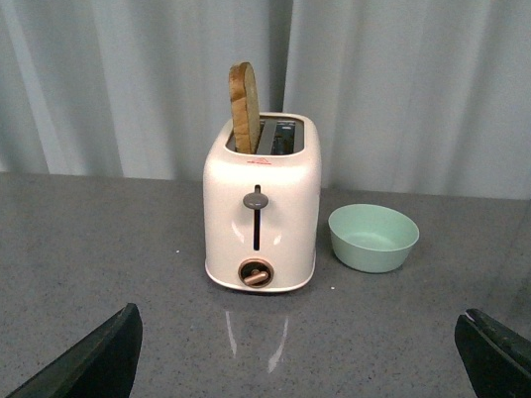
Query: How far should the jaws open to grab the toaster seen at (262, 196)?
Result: About 4.7 inches.
